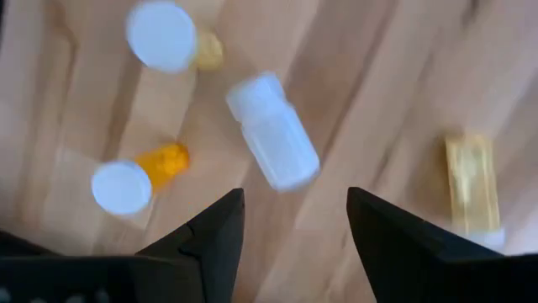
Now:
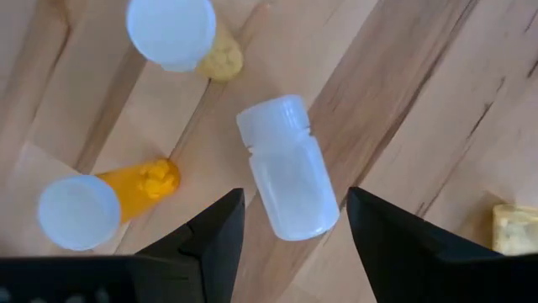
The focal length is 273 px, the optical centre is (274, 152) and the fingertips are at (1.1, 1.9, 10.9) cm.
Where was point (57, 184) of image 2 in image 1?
[104, 169]
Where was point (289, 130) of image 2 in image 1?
[269, 102]
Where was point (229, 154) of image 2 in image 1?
[224, 129]
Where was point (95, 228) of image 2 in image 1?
[134, 197]
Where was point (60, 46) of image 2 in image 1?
[68, 64]
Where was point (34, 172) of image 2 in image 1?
[70, 168]
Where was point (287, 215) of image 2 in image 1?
[279, 170]
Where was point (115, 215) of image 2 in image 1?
[148, 187]
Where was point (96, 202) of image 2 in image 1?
[133, 178]
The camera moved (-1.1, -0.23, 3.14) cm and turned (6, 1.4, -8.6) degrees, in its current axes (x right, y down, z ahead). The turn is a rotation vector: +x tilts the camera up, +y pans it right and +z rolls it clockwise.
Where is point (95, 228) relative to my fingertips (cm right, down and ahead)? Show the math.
In image 1: (134, 197)
Lens distortion: small
Without the rotation = (134, 197) rotated by (-6, -1.4, 8.6) degrees = (115, 205)
Parallax in y = 205 − 228 = -23 px
Pixels from centre = 205 − 152 = 53 px
Depth = (focal length × move down − pixels from centre × move ahead) ÷ parallax = (273 × (-0.23) − 53 × 3.14) ÷ (-23) = (-62.79 − 166.42) ÷ (-23) = -229.21 ÷ (-23) = 10.0 cm
Right of the camera = (x − centre x) × depth ÷ focal length = (95 − 274) × 10.0 ÷ 273 = -6.6 cm
Down from the camera = (y − centre y) × depth ÷ focal length = (228 − 152) × 10.0 ÷ 273 = 2.8 cm
From the fingertips = (right, down, depth) − fingertips = (-6.6, 2.8, 10.0) − (1.1, 1.9, 10.9) = (-7.7, 0.9, -0.9) cm
Between the fingers? no
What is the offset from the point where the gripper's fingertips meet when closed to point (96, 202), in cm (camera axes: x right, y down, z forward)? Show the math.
In image 1: (133, 178)
Lens distortion: small
Without the rotation = (133, 178) rotated by (-6, -1.4, 8.6) degrees = (118, 185)
Parallax in x = 118 − 96 = 22 px
Pixels from centre = 118 − 274 = -156 px
Depth = (focal length × move right − pixels from centre × move ahead) ÷ parallax = (273 × (-1.1) − (-156) × 3.14) ÷ 22 = (-300.3 − (-489.84)) ÷ 22 = 189.54 ÷ 22 = 8.6 cm
Right of the camera = (x − centre x) × depth ÷ focal length = (96 − 274) × 8.6 ÷ 273 = -5.6 cm
Down from the camera = (y − centre y) × depth ÷ focal length = (202 − 152) × 8.6 ÷ 273 = 1.6 cm
From the fingertips = (right, down, depth) − fingertips = (-5.6, 1.6, 8.6) − (1.1, 1.9, 10.9) = (-6.7, -0.3, -2.3) cm
Between the fingers? no
